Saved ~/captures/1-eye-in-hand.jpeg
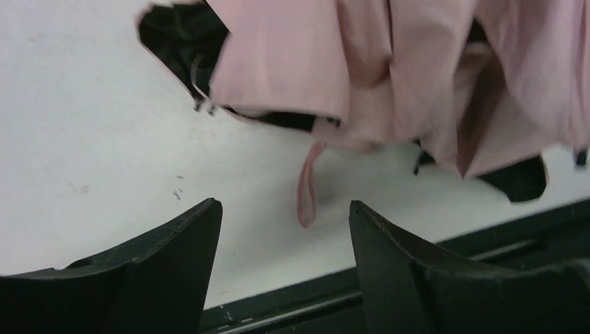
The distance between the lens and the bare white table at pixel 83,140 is ten inches.
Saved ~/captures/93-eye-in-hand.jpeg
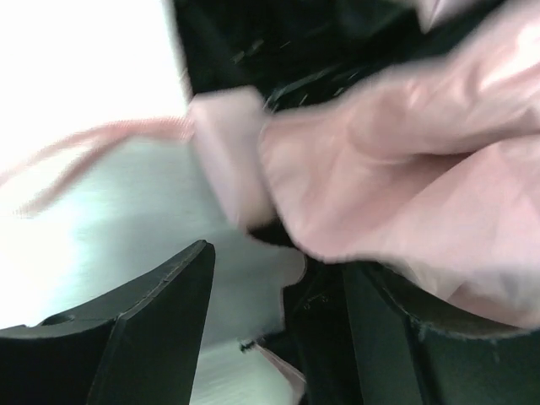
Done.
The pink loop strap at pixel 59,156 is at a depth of five inches.
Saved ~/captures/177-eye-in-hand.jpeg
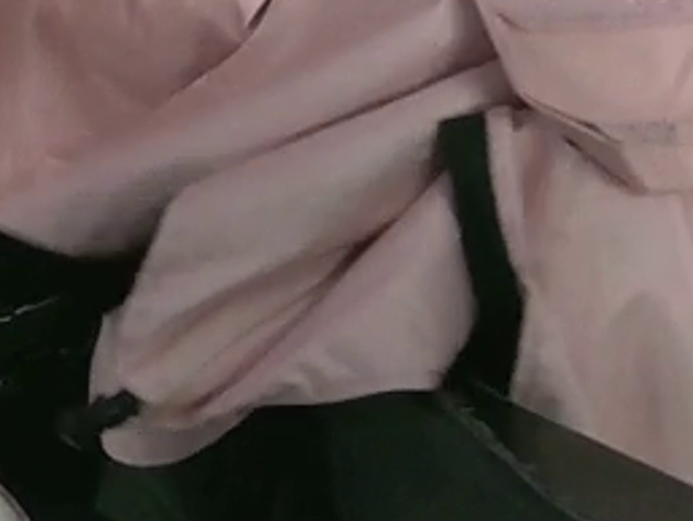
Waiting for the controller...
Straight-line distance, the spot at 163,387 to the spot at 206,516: one inch.
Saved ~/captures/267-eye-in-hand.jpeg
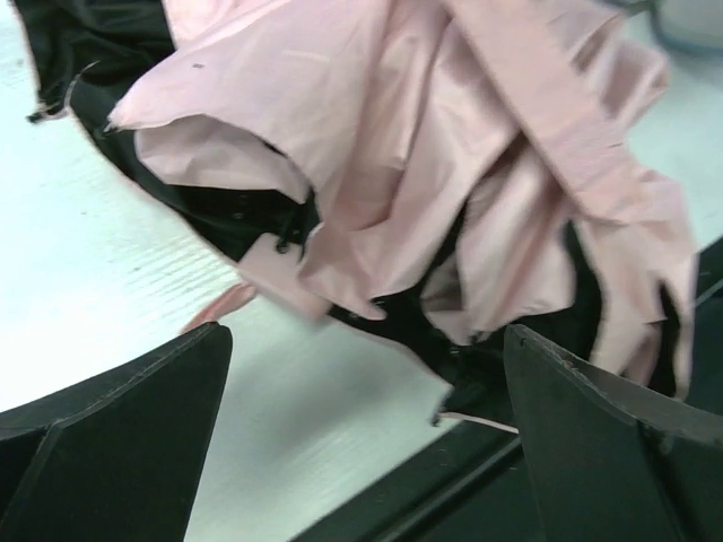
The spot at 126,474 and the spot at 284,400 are six inches apart.
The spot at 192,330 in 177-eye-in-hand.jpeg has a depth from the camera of five inches.
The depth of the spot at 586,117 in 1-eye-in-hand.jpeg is four inches.
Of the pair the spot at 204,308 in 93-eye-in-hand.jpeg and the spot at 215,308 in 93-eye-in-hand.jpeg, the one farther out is the spot at 215,308 in 93-eye-in-hand.jpeg.
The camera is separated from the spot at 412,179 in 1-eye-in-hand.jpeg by ten inches.
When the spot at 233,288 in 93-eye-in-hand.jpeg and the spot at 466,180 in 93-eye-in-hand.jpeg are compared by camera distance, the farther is the spot at 233,288 in 93-eye-in-hand.jpeg.
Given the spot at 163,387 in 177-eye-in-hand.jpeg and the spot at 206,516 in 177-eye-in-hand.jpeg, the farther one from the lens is the spot at 206,516 in 177-eye-in-hand.jpeg.
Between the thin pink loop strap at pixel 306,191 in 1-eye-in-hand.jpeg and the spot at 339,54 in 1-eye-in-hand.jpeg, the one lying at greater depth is the thin pink loop strap at pixel 306,191 in 1-eye-in-hand.jpeg.
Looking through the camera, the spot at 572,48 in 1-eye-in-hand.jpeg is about four inches away.
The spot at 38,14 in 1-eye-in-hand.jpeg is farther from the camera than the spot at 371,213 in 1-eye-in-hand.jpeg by five inches.
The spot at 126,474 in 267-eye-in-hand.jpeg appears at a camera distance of four inches.
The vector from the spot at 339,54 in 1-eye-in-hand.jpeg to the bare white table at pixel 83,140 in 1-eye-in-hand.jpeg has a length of nine inches.
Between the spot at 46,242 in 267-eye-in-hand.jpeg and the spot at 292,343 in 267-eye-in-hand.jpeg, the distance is five inches.
